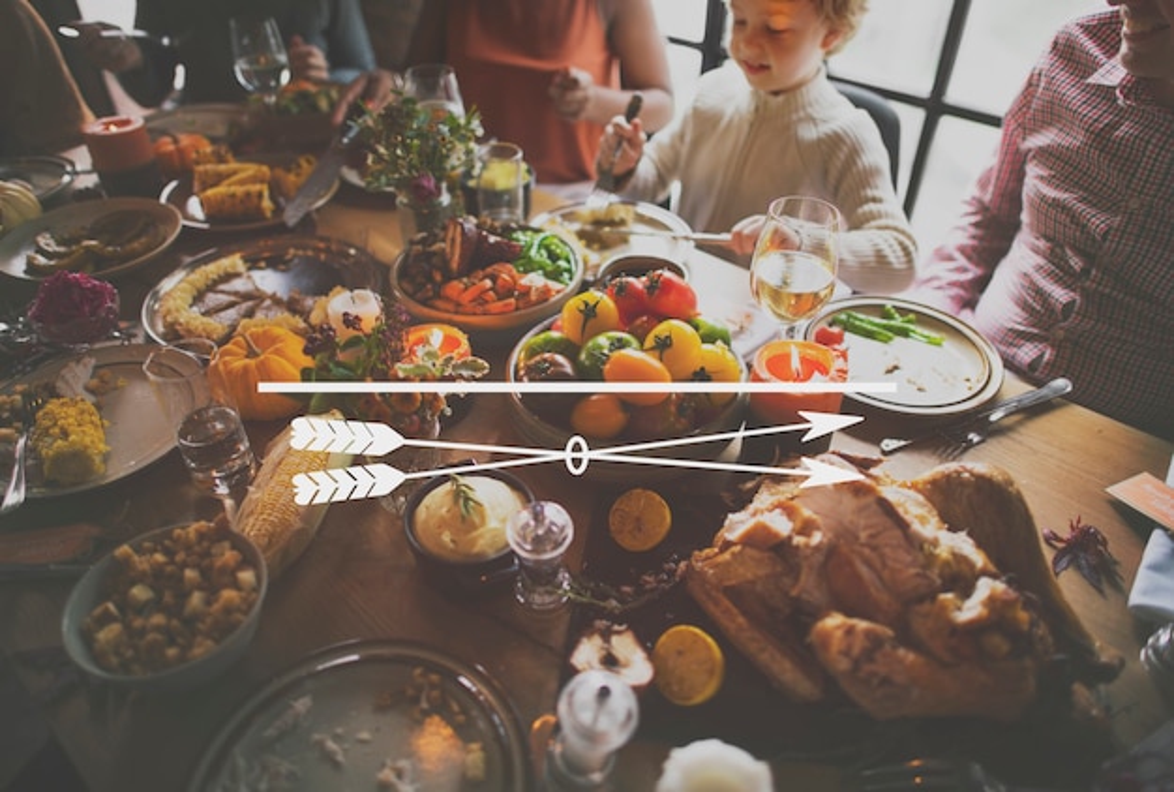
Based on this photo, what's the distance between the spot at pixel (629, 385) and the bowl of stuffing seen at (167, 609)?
0.430 m

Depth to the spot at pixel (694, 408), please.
0.828 m

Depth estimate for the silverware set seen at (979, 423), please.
0.881 m

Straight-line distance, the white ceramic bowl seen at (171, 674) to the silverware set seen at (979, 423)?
0.785 m

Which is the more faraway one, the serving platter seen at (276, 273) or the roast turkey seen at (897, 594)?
the serving platter

